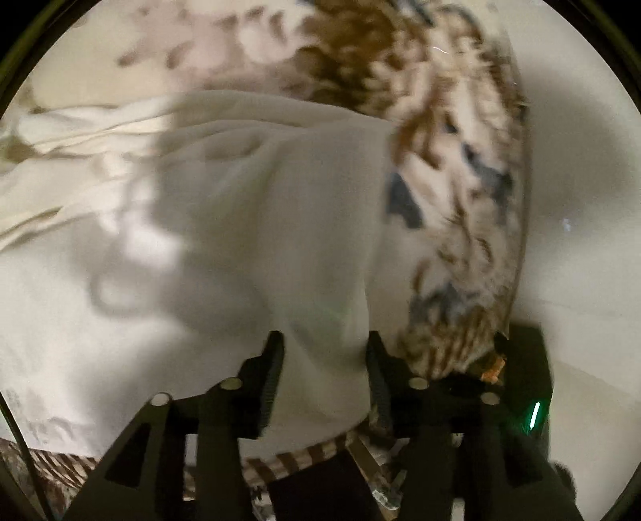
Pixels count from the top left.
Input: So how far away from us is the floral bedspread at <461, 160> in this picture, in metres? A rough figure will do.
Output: I'd say 0.19 m.
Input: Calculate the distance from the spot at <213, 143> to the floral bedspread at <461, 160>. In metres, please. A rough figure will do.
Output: 0.21 m or so.
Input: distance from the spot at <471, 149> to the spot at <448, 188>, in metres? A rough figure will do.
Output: Best guess: 0.06 m.
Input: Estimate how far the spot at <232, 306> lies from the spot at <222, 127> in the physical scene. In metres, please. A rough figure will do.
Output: I'd say 0.10 m.
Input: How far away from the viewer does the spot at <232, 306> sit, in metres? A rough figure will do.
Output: That's 0.14 m.
